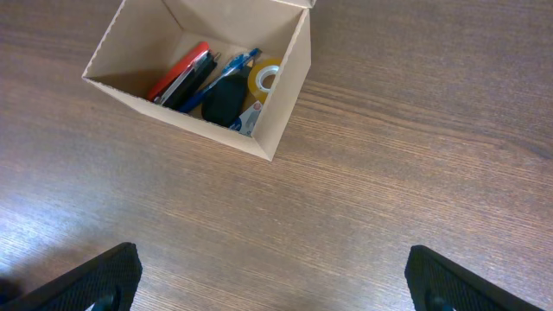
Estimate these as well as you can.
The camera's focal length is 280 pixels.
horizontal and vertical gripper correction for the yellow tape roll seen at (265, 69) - 1.2 centimetres to the left / 2.4 centimetres up.
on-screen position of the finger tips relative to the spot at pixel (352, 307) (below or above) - Above.
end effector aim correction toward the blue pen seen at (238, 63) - 4.7 centimetres to the left / 2.9 centimetres up.
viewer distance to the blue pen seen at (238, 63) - 35.5 centimetres.
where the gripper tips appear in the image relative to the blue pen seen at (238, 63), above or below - Below.
